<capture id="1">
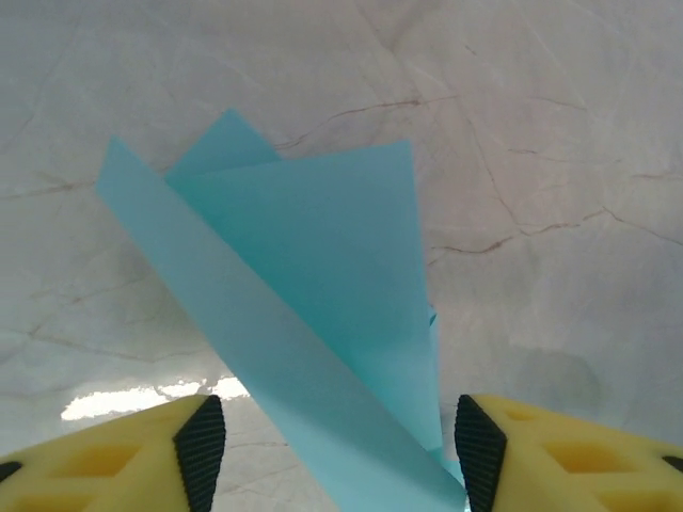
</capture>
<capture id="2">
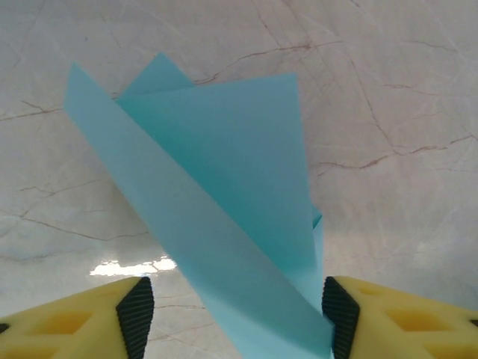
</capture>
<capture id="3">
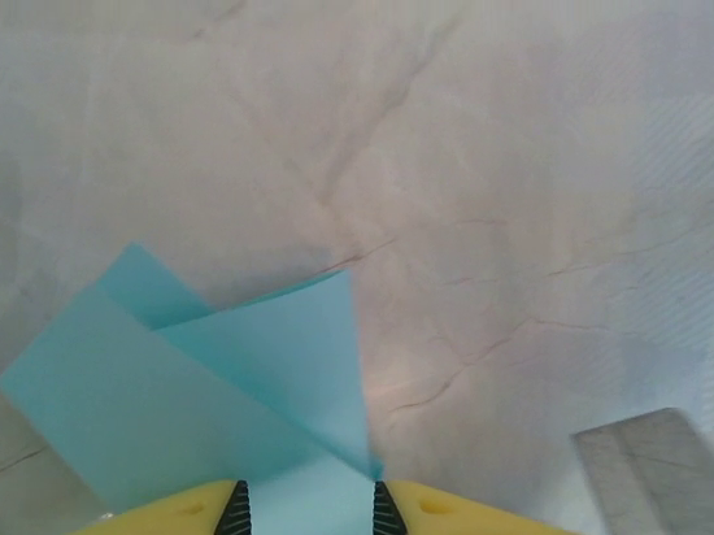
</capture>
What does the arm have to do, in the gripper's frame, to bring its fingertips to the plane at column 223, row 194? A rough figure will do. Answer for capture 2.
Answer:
Shift 0 centimeters left, 2 centimeters up and 3 centimeters forward.
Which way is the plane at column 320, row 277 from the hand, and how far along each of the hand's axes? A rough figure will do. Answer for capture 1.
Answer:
Head 0 centimeters left, 2 centimeters up and 3 centimeters forward.
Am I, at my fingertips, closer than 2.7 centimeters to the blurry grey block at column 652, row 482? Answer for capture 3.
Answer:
no
